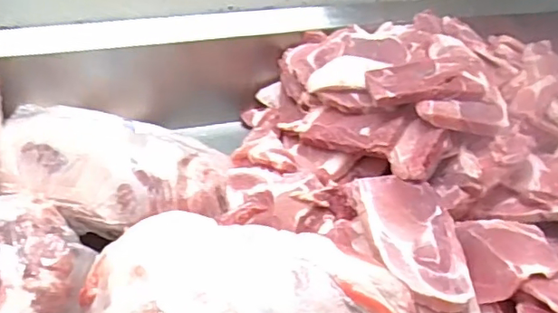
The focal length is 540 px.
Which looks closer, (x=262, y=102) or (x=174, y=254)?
(x=174, y=254)

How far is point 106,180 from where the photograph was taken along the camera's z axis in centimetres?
69.6

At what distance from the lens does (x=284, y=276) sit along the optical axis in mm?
533

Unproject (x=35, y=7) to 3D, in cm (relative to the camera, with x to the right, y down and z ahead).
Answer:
(-37.8, -23.2, 84.2)

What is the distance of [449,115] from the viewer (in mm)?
727

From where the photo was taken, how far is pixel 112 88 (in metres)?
0.947

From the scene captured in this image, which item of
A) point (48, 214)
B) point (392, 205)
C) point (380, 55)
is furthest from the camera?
point (380, 55)

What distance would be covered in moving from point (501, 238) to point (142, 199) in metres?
0.448

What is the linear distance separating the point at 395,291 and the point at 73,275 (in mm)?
345

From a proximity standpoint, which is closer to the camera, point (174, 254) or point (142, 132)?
point (174, 254)

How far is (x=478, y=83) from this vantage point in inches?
29.49

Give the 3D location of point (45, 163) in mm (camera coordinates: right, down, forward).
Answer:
(-306, 9, 711)

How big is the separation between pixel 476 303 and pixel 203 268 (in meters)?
0.315

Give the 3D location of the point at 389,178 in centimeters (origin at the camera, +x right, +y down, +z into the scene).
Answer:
(14.5, 2.9, 71.0)

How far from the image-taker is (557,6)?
4.406 ft

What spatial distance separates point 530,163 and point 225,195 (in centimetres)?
41.3

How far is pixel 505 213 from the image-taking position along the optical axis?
70.2cm

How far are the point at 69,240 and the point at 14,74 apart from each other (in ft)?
1.320

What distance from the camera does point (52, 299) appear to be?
0.568m

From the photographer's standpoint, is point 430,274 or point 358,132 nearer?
point 430,274

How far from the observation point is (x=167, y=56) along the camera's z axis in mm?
965

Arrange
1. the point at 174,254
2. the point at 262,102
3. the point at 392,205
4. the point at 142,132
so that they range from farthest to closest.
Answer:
the point at 262,102, the point at 142,132, the point at 392,205, the point at 174,254

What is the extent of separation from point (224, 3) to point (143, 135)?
0.295 meters
